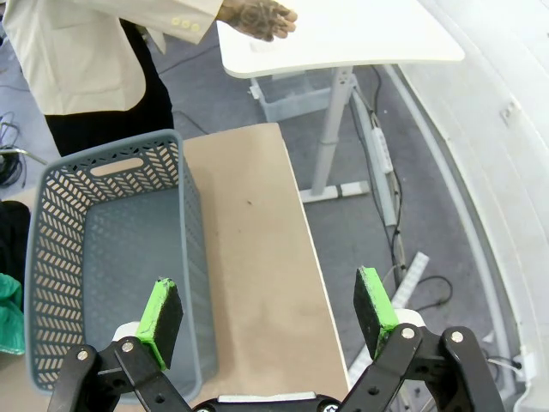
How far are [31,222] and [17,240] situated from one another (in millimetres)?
162

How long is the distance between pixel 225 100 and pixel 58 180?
1.484 metres

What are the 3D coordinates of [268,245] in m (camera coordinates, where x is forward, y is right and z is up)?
(0.430, -0.008, -0.046)

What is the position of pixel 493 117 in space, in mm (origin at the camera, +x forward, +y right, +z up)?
(1063, 932, 403)

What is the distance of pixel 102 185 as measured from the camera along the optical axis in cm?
42.1

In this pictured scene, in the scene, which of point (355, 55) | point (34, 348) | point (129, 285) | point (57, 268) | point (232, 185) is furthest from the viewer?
point (355, 55)

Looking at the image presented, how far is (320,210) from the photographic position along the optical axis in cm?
144.7

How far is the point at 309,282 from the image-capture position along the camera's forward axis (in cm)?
40.6

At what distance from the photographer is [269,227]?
1.442 feet

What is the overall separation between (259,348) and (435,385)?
0.319m

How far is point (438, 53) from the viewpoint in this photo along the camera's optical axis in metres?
0.603

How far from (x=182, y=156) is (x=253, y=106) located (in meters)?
1.471

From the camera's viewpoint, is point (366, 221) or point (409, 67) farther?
point (409, 67)

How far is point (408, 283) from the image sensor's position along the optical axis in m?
1.269

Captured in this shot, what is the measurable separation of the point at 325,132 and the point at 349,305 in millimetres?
731

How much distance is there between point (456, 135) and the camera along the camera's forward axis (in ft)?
4.543

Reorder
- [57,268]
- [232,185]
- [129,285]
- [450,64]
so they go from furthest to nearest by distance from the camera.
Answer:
1. [450,64]
2. [232,185]
3. [129,285]
4. [57,268]

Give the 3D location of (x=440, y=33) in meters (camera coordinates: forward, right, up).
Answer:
(0.639, 0.429, 0.461)

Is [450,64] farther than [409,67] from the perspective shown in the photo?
No

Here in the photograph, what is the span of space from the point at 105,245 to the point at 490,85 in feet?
4.676

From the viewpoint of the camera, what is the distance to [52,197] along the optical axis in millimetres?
367

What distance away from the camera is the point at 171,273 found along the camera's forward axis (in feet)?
1.364

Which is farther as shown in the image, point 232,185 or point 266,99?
point 266,99
